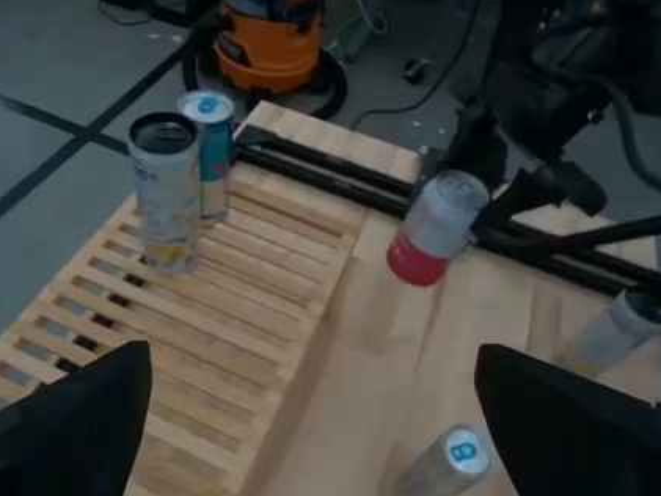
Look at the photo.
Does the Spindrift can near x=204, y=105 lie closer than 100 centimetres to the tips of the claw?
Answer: Yes
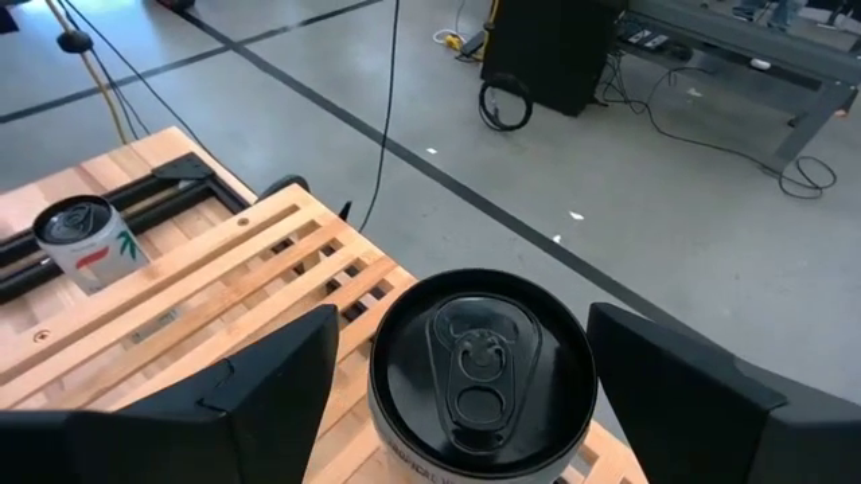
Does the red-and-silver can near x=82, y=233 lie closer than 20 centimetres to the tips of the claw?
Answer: No
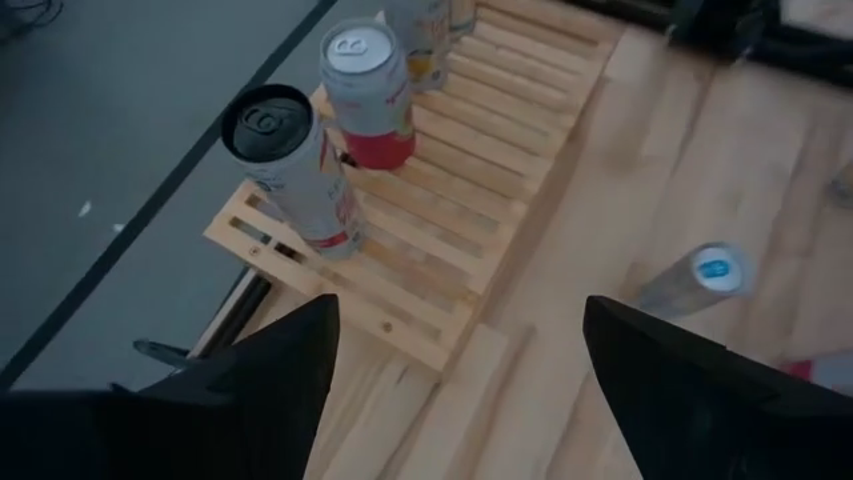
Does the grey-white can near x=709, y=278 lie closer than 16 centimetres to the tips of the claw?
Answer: No
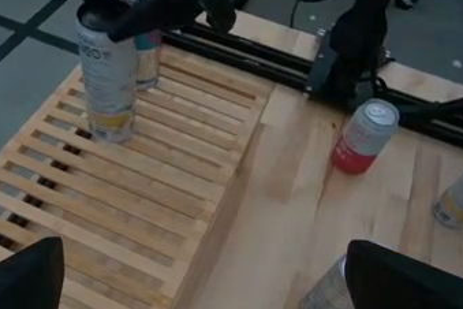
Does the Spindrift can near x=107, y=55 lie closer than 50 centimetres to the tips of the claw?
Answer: Yes
